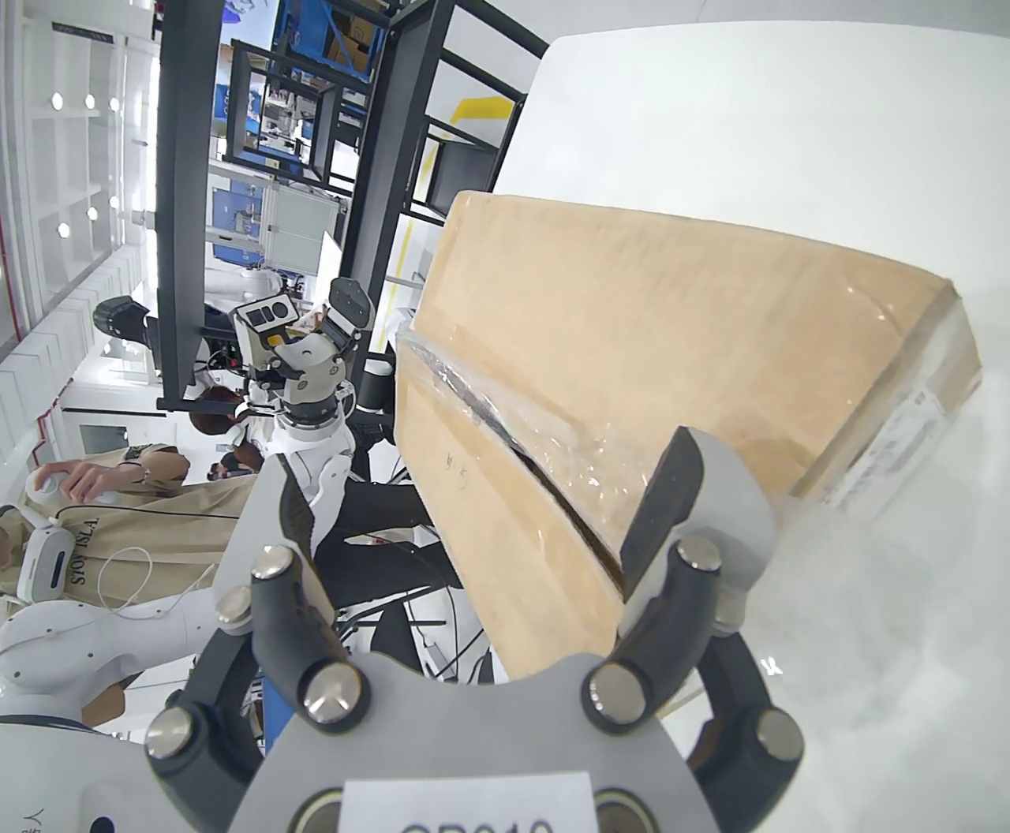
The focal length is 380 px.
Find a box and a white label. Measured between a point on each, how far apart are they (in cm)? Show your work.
Box: pixel (597, 330), depth ≈ 16.1 cm
White label: pixel (524, 802), depth ≈ 4.7 cm
Difference in the image plane ≈ 9.5 cm
Depth difference = 16.1 - 4.7 = 11.4 cm
Total distance = sqrt(difference in the image plane^2 + depth difference^2) = sqrt(9.5^2 + 11.4^2) = 14.8 cm
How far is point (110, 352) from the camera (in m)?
3.99
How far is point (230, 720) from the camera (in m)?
0.07
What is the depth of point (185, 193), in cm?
58.4
